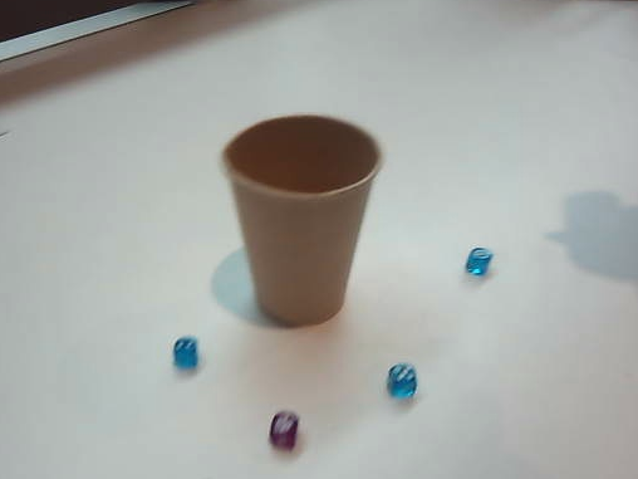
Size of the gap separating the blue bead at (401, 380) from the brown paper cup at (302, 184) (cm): 4.5 centimeters
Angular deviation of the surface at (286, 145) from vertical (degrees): 13°
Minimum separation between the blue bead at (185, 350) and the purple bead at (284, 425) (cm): 5.7 centimeters
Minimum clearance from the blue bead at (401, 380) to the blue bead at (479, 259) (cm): 9.2 centimeters
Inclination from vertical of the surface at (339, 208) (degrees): 9°
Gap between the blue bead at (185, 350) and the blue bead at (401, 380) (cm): 9.7 centimeters
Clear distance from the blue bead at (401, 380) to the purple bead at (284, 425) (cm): 4.8 centimeters
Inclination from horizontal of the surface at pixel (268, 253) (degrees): 84°
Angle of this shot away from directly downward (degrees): 51°
